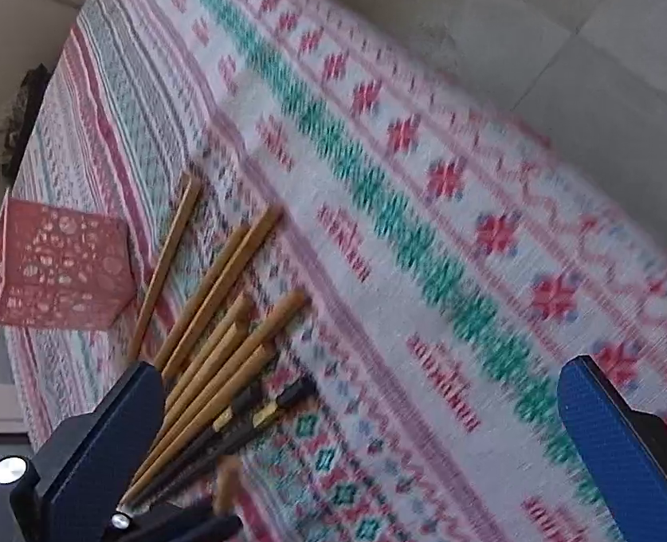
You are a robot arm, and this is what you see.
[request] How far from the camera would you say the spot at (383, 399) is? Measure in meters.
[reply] 0.180m.
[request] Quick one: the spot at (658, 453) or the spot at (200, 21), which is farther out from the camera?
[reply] I'd go with the spot at (200, 21).
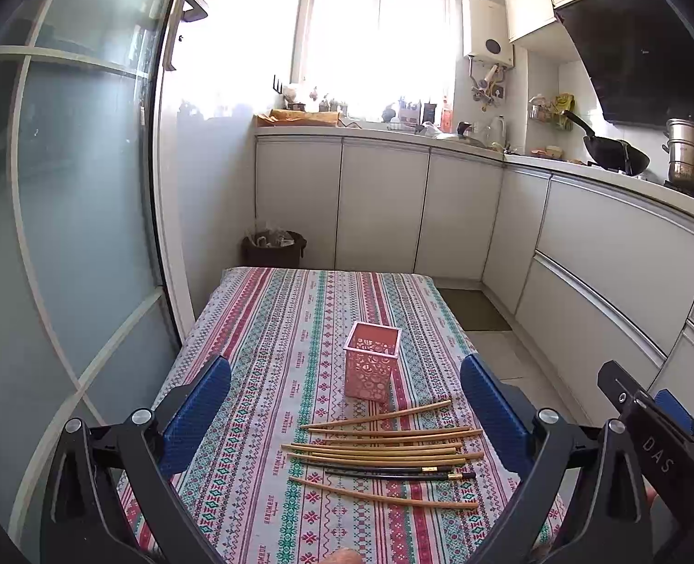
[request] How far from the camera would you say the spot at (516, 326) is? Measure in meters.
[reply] 1.102m.
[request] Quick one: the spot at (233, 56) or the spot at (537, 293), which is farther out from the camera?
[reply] I'd go with the spot at (537, 293).
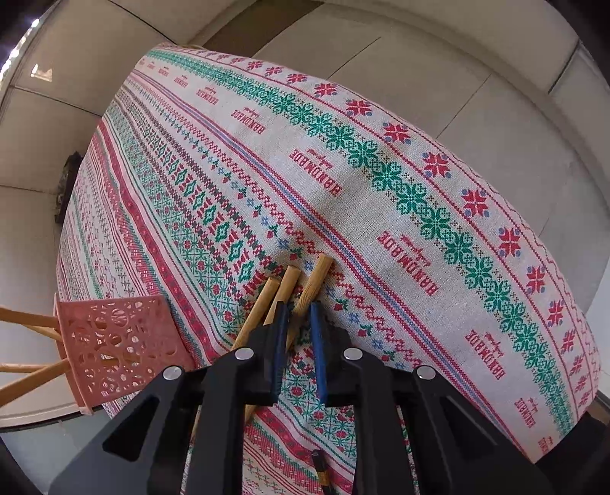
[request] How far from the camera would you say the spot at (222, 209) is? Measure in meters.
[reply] 0.149m.
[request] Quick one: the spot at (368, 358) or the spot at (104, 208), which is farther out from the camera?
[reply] I'd go with the spot at (104, 208).
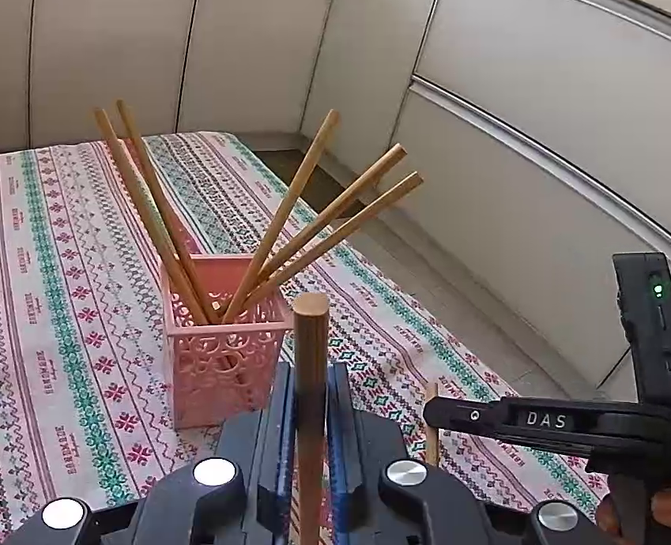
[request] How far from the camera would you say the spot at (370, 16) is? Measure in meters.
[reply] 1.119m.
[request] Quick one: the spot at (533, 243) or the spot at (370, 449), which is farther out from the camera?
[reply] I'd go with the spot at (533, 243).
